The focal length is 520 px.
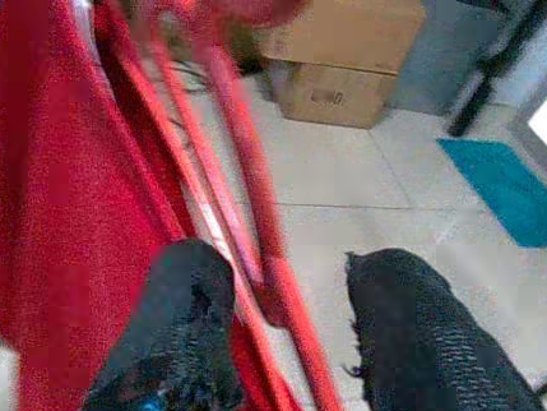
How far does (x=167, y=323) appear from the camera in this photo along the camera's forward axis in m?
0.069

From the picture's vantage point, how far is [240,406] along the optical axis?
0.070 m

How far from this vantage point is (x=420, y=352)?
68mm

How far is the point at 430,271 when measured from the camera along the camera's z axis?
0.087m

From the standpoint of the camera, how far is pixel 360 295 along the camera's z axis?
0.297 ft

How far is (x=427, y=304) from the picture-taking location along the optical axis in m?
0.075

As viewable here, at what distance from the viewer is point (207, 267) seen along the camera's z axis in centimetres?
8.3

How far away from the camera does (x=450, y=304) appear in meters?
0.075

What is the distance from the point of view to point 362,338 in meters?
0.086
